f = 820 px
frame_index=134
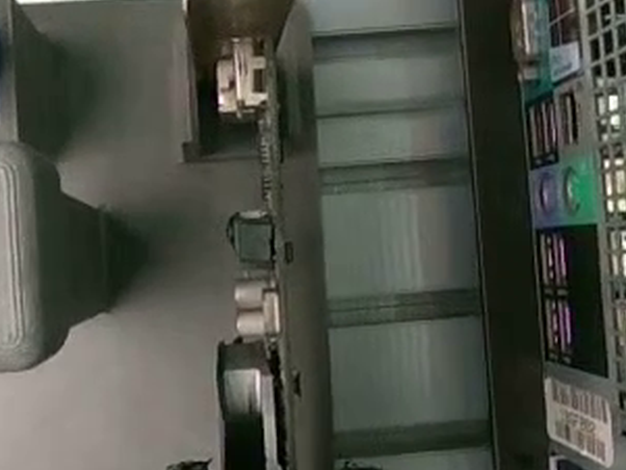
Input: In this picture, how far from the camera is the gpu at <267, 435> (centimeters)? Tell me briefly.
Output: Somewhere near 16.3 cm.
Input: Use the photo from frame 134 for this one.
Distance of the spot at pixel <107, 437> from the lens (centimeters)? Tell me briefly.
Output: Roughly 23.3 cm.
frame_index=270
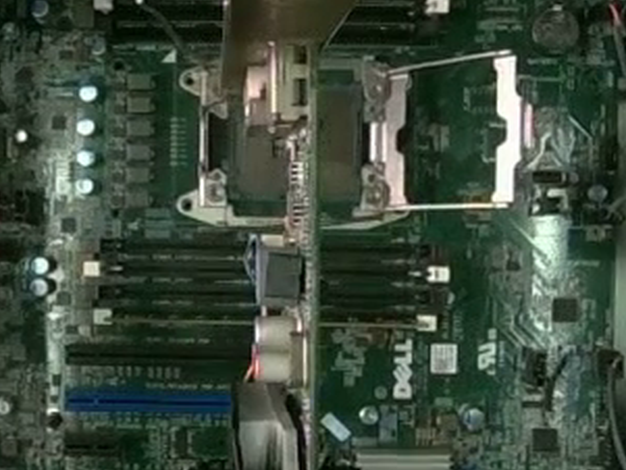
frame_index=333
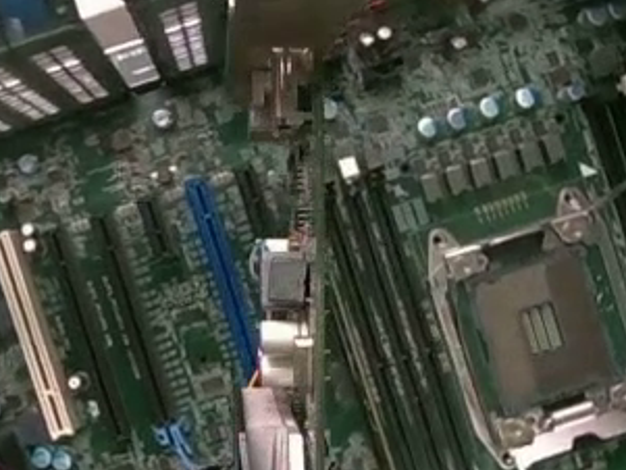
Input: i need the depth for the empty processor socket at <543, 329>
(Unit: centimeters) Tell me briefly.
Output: It's about 34.4 cm away.
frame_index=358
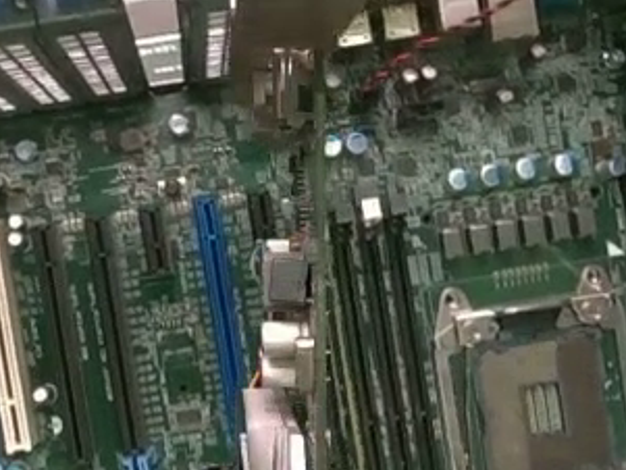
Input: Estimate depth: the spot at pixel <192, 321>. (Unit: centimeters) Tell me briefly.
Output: It's roughly 30.8 cm from the lens.
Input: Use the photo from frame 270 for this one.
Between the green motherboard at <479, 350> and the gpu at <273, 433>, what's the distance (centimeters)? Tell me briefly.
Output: It comes to 24.0 cm.
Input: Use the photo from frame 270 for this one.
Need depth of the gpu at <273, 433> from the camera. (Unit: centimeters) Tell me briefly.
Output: Roughly 14.4 cm from the viewpoint.
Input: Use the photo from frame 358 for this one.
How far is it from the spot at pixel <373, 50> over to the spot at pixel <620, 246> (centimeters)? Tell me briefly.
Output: Around 12.2 cm.
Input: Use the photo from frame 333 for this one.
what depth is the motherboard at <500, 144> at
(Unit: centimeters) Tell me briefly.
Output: Estimated at 34.3 cm.
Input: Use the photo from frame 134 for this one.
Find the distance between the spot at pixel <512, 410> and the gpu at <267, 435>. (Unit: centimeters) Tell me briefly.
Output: ~9.9 cm
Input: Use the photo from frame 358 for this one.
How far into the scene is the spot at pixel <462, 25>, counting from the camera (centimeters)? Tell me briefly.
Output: Depth: 27.8 cm.
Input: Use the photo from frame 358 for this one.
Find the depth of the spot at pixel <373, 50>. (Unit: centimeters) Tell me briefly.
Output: Approximately 31.7 cm.
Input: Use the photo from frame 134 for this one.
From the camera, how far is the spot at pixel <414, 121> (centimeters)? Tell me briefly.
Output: 25.2 cm from the camera.
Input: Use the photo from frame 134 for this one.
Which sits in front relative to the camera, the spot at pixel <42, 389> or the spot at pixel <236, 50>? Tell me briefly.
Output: That's the spot at pixel <236, 50>.
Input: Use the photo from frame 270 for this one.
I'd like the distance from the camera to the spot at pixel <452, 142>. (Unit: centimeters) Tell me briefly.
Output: Roughly 37.2 cm.
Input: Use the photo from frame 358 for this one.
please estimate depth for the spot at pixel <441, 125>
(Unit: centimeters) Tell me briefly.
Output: The depth is 32.2 cm.
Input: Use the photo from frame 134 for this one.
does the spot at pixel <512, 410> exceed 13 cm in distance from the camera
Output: Yes.
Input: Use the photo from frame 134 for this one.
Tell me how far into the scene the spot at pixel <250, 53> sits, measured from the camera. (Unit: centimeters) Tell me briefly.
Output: Looks like 16.2 cm.
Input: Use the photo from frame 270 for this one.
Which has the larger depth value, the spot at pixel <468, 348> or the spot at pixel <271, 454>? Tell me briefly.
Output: The farther one is the spot at pixel <468, 348>.
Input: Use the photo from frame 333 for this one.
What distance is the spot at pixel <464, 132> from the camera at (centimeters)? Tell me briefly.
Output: 34.2 cm.
